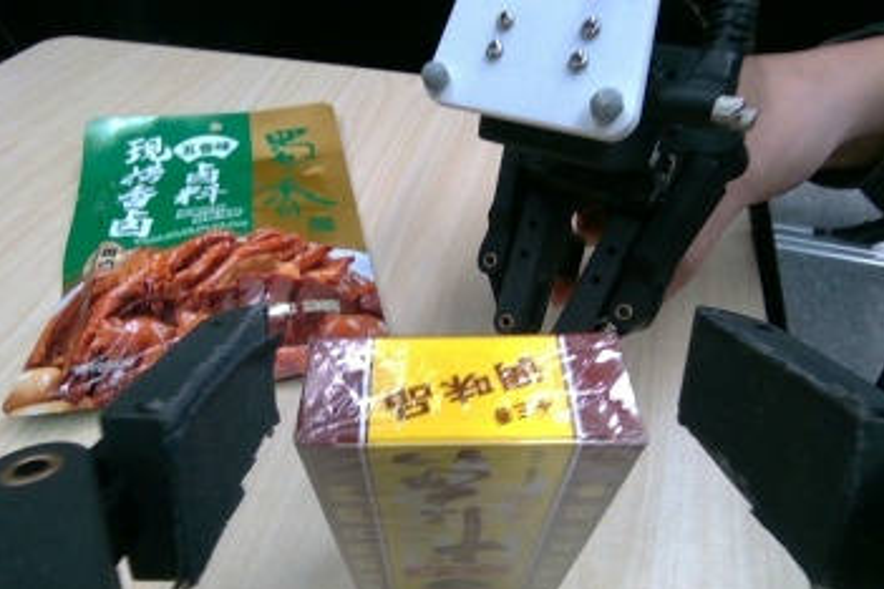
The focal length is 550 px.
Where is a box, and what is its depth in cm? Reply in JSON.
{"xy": [469, 434], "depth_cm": 8.7}
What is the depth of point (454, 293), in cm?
27.6
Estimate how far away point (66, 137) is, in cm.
38.7
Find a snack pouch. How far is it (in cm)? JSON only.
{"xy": [217, 220], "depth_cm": 30.4}
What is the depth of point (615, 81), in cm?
12.9
